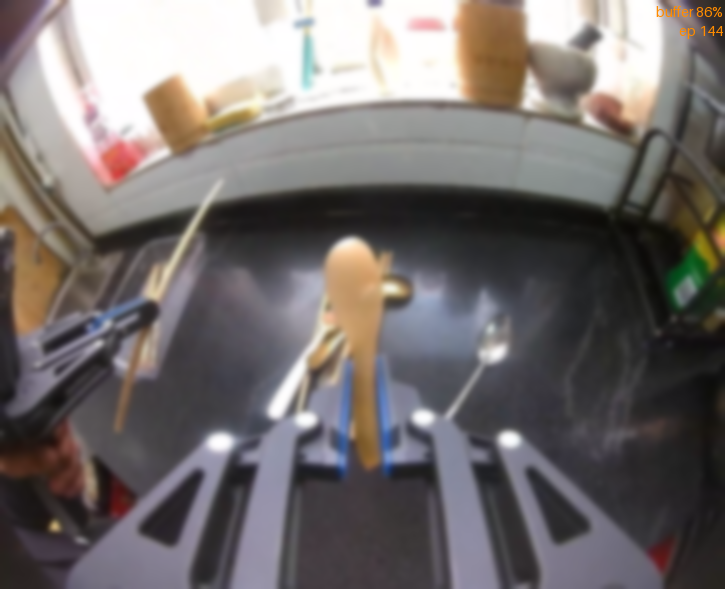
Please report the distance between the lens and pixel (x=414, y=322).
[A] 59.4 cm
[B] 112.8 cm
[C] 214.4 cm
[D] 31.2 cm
D

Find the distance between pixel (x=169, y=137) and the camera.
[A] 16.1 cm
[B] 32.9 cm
B

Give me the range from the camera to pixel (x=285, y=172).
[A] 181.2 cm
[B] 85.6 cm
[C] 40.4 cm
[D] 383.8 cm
C

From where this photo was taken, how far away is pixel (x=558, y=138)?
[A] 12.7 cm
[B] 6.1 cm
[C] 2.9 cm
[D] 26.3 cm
D

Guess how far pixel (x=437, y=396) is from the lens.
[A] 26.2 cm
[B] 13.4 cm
A

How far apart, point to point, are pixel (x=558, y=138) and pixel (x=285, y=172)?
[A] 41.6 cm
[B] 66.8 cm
A

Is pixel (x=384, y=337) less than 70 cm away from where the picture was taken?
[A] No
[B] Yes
B

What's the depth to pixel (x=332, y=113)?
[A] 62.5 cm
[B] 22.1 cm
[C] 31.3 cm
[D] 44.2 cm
C

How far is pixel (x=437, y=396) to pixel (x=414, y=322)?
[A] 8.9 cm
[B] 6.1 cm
A

